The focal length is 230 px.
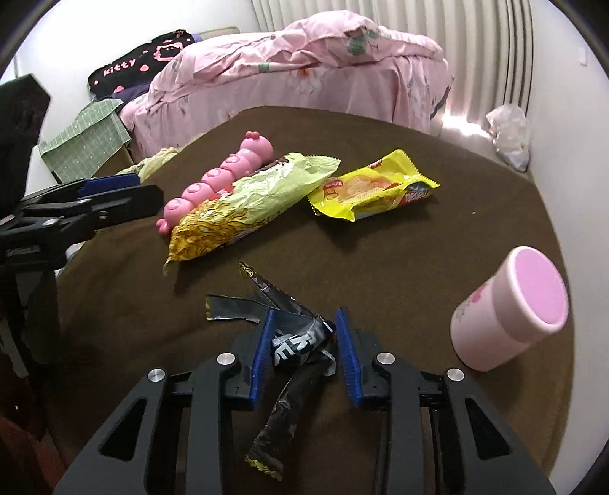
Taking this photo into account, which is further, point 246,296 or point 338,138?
point 338,138

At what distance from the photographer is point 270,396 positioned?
0.111 m

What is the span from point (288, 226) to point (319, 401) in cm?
13.0

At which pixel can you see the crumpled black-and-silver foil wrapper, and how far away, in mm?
(293,335), 112 mm

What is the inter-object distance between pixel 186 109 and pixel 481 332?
100.3cm

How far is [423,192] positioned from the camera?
0.600 feet

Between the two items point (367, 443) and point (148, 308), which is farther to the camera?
point (148, 308)

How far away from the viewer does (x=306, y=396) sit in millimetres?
96

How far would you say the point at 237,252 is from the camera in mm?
174

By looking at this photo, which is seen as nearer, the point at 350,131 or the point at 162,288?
the point at 162,288

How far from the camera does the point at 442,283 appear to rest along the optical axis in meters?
0.147

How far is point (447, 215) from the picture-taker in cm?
18.8

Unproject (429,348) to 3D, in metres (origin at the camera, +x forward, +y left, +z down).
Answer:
(0.120, -0.075, 0.056)

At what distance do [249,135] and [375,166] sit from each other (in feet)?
0.438

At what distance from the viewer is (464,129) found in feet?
4.575

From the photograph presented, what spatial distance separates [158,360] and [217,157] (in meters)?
0.245

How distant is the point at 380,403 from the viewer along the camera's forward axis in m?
0.063

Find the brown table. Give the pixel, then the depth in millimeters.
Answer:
(438,236), 173 millimeters

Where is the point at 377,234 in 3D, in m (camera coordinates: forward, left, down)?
(0.177, -0.056, -0.017)
